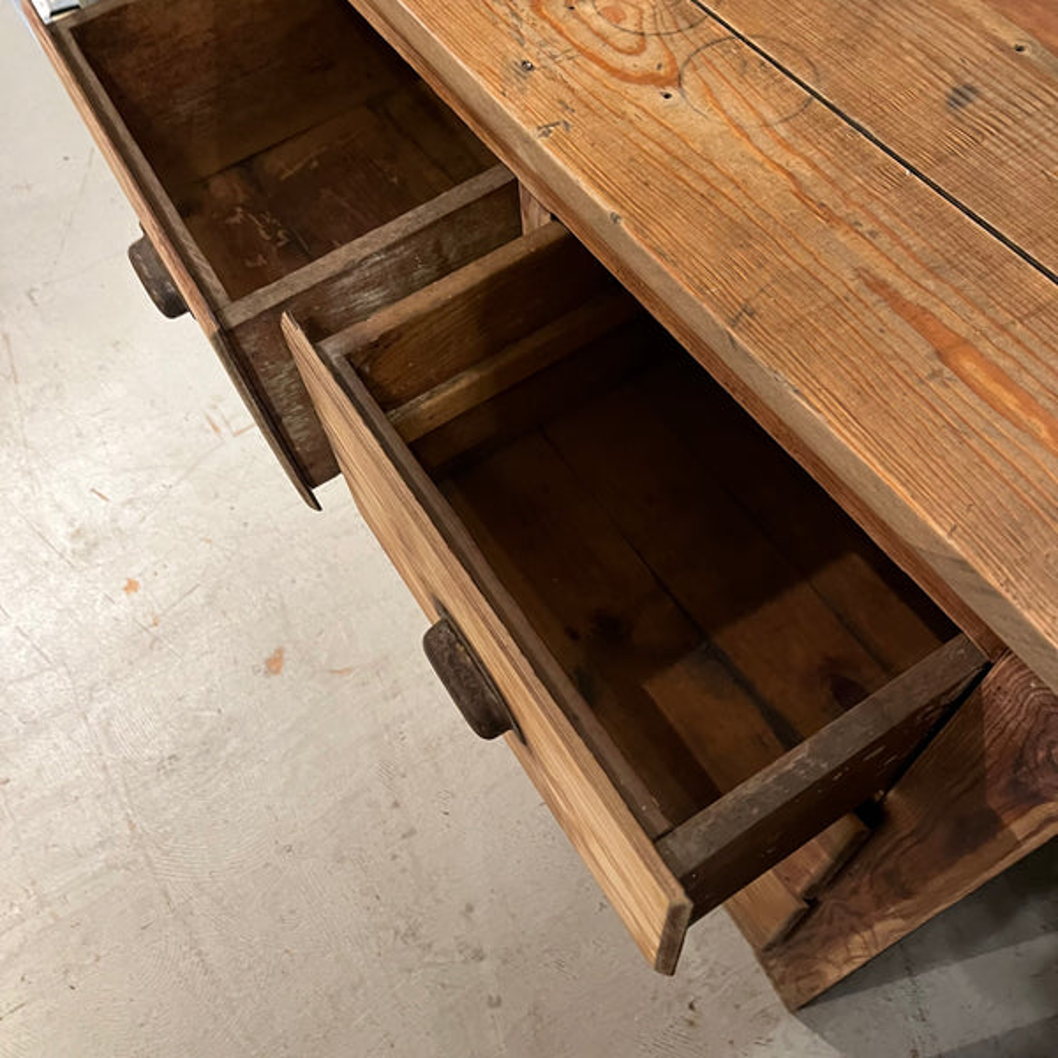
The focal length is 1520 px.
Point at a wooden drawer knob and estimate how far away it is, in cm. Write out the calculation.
Pixel: (466, 681)
Edges: (432, 626), (501, 734)
Size in pixels = sqrt((501 - 432)^2 + (734 - 626)^2) = 128 px
Actual size ≈ 9.0 cm
Depth = focal length * actual size / size in pixels = 1520 * 9.0 / 128 = 106.9 cm
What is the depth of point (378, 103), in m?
1.60
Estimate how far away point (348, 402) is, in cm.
105.5
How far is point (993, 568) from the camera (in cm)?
80.5
